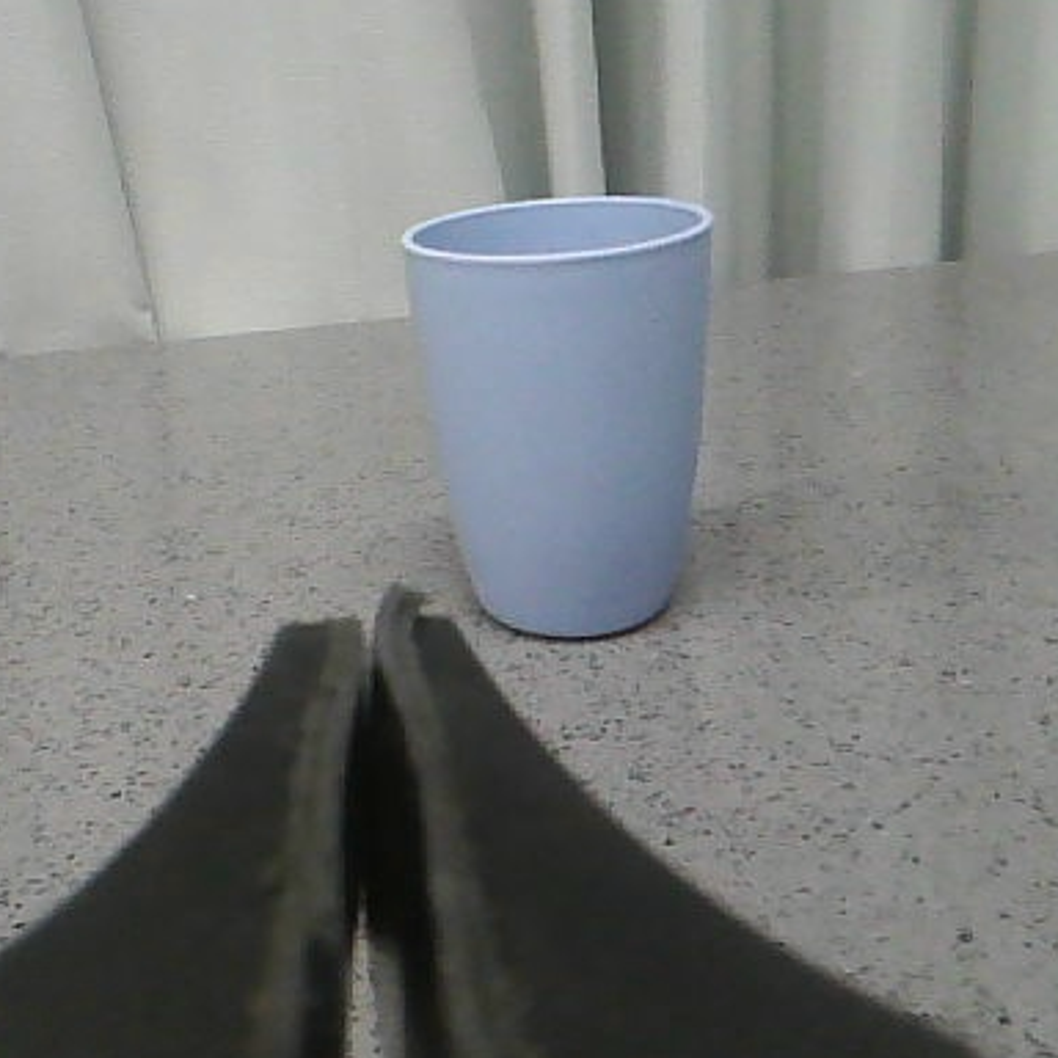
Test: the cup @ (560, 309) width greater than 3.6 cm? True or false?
true
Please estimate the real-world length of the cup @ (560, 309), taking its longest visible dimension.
12.1 cm
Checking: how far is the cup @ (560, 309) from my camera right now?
31.2 cm
